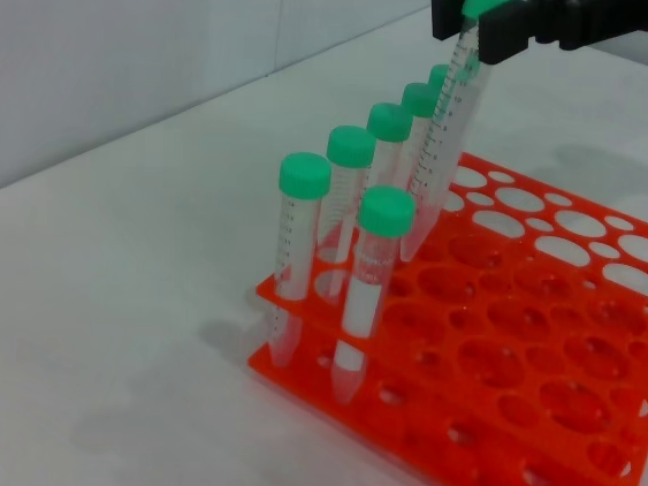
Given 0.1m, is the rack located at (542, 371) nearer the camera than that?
no
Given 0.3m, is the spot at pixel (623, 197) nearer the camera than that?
no
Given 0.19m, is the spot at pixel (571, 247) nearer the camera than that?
no
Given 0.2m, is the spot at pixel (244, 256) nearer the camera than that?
no
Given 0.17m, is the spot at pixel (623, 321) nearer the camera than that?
no
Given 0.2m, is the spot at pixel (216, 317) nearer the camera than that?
no
